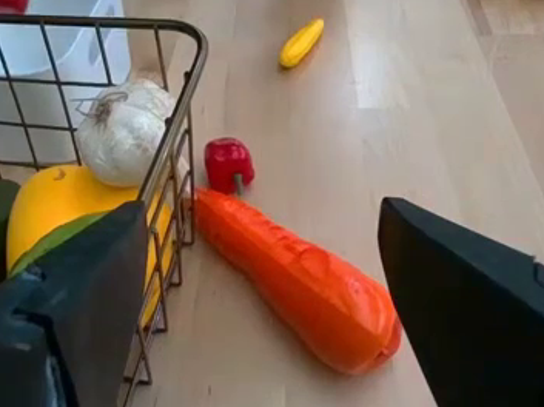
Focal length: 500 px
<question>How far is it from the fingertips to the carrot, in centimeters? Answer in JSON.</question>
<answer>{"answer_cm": 13.3}</answer>
